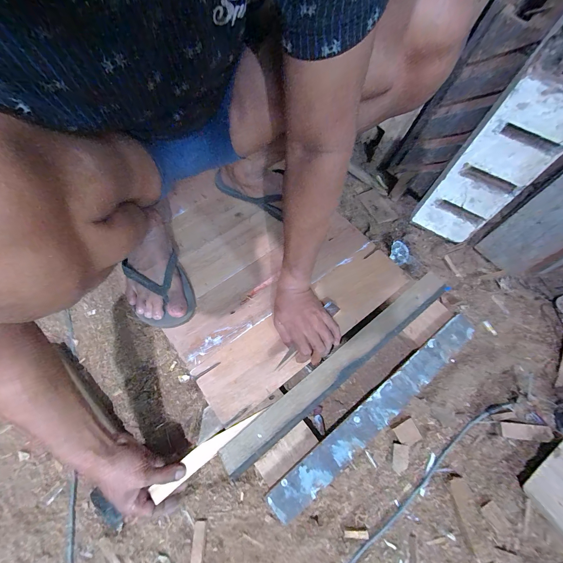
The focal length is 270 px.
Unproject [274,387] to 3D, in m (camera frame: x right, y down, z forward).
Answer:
(-0.012, 0.190, 0.472)

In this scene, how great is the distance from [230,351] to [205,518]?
26.8 centimetres

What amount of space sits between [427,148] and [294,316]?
19.69 inches

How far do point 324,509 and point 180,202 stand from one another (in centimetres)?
67.1

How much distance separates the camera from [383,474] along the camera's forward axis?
0.444m

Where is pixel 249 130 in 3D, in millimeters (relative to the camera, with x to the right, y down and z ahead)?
(-48, -227, 419)

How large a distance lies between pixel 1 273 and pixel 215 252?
0.436 m

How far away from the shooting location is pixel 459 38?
29.9 centimetres

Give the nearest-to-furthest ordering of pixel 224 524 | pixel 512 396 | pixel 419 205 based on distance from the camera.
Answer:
pixel 224 524 → pixel 512 396 → pixel 419 205

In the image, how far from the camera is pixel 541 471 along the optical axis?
424 mm

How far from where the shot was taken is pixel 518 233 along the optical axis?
0.595 meters

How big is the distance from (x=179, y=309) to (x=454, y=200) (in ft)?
2.030

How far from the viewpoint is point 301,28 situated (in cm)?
22.4

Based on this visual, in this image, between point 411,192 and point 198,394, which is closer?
point 198,394

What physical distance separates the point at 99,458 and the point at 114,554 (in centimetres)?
19.2

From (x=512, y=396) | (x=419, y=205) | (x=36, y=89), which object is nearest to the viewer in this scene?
(x=36, y=89)

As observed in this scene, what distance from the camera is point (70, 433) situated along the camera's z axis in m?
0.339

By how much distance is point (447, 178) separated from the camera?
0.568 metres

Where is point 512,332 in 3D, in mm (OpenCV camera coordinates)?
(480, 108, 562)

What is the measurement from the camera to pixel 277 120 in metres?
0.391

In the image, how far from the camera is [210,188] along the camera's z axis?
65.8 cm

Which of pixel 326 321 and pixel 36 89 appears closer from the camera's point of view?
pixel 36 89
